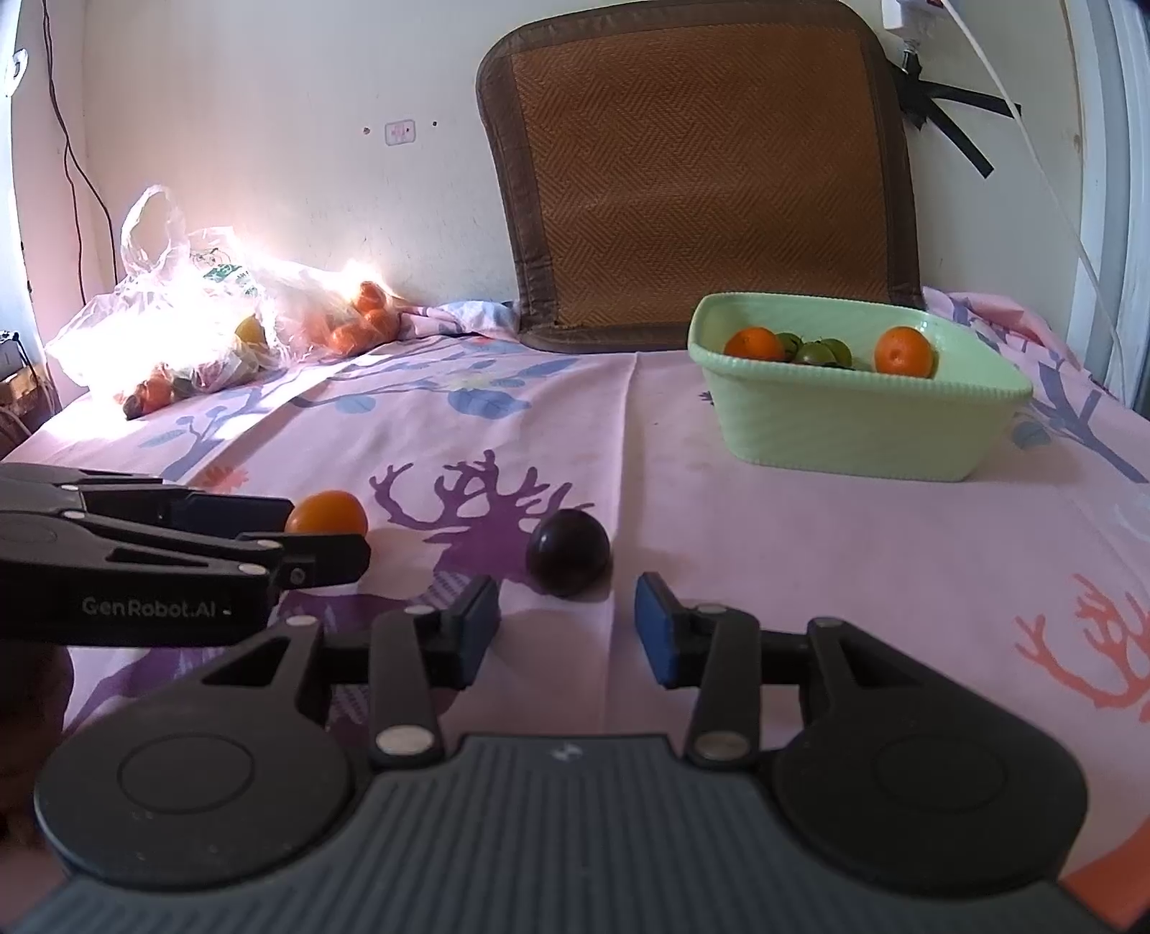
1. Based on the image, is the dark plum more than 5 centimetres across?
no
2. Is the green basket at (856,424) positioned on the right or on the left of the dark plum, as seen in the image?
right
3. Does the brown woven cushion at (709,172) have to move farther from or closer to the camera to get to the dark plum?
closer
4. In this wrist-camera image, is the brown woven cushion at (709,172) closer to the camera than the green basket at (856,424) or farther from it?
farther
